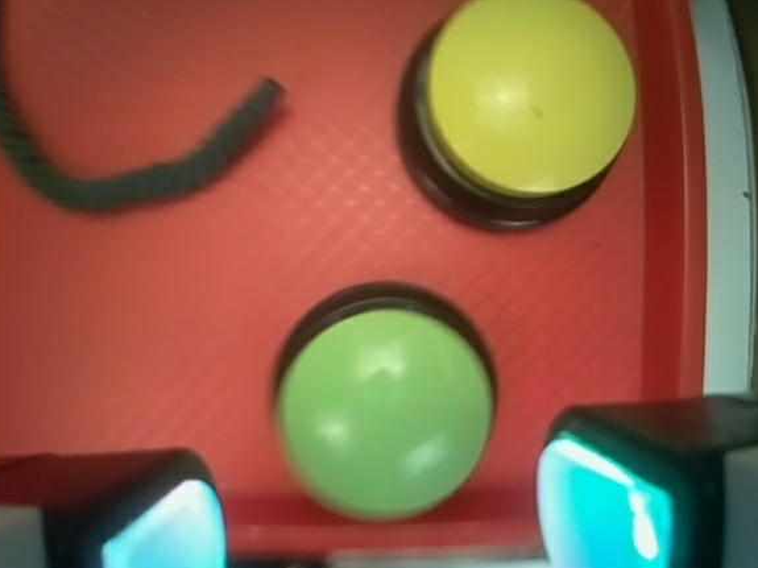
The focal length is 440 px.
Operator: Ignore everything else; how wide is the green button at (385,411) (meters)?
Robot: 0.073 m
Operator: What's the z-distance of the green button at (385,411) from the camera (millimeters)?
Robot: 142 mm
